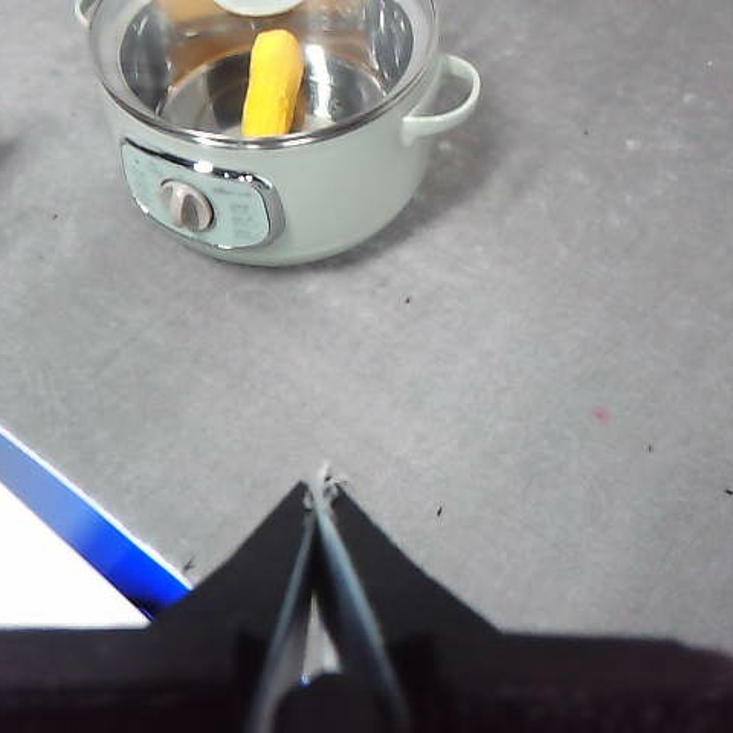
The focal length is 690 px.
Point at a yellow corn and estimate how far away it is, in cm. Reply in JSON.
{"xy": [274, 84], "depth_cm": 52.3}
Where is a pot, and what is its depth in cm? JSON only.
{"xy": [283, 170], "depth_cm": 44.0}
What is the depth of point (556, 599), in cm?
41.5
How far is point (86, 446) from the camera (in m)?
0.468
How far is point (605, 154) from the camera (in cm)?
58.9
